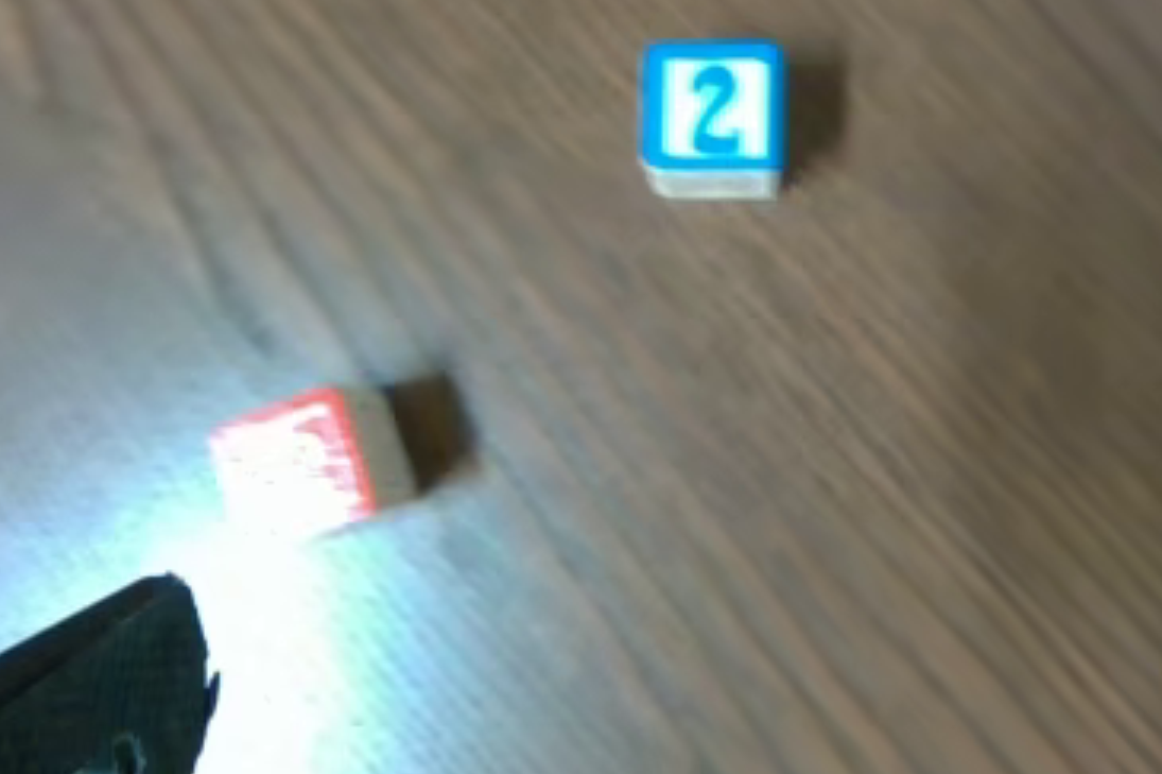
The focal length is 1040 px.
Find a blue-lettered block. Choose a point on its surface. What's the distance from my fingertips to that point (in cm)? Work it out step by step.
Where the fingertips would meet: pixel (688, 655), depth ≈ 9.5 cm
Blue-lettered block: pixel (711, 138), depth ≈ 23.0 cm
Ahead = object depth - fingertip depth = 23.0 - 9.5 = 13.5 cm
Right of the fingertips ≈ 0.5 cm
Down from the fingertips ≈ -6.5 cm
Total distance = sqrt(ahead^2 + right^2 + down^2) = sqrt(13.5^2 + 0.5^2 + (-6.5)^2) = 15.0 cm
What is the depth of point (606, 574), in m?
0.248
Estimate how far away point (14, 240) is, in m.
0.267
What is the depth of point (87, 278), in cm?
26.5
